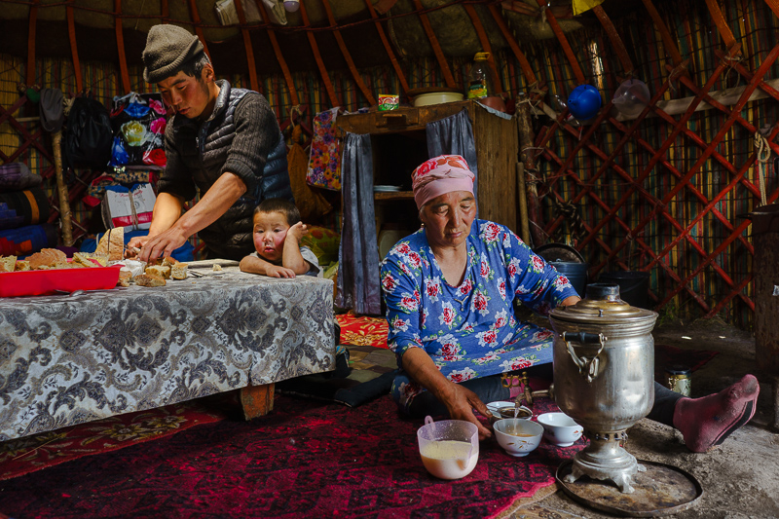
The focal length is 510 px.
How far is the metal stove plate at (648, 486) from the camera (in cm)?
107.7
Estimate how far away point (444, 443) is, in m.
1.162
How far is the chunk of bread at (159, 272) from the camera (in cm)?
137.6
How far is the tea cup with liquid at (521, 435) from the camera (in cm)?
124.9
